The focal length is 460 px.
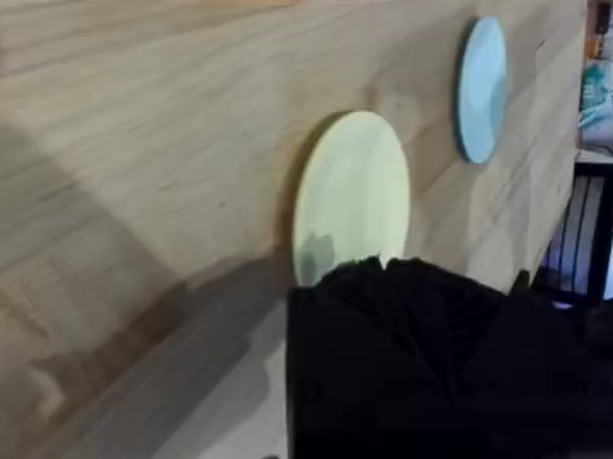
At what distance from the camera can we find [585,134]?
6.929ft

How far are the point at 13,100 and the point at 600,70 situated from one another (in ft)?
7.634

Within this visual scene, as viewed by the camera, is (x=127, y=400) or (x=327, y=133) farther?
(x=327, y=133)

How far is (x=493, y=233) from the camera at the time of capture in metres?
0.504

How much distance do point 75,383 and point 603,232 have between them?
1.552 metres

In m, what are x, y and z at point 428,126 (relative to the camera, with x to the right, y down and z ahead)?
(0.082, -0.069, 0.321)

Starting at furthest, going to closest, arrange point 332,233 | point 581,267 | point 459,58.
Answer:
point 581,267 → point 459,58 → point 332,233

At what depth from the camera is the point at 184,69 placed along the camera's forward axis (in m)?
0.151

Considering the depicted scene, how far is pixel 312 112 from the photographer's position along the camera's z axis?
8.29 inches

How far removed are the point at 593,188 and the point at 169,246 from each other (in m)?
1.544

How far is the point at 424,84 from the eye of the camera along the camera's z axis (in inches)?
12.16

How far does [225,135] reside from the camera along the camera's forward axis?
0.168 metres

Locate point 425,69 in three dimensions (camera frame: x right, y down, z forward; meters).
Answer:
(0.077, -0.104, 0.308)

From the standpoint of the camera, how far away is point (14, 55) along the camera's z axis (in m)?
0.109

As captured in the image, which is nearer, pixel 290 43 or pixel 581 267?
pixel 290 43

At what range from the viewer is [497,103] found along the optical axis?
42.4 cm

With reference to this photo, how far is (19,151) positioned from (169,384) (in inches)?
3.57

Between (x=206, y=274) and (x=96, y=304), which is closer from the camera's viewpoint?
(x=96, y=304)

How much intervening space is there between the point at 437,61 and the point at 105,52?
249 millimetres

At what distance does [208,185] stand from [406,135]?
170 mm

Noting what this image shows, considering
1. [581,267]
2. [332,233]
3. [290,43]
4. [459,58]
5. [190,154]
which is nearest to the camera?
[190,154]

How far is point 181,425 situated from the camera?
16.6 centimetres

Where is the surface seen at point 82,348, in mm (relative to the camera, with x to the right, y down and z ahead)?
(-65, 35, 130)
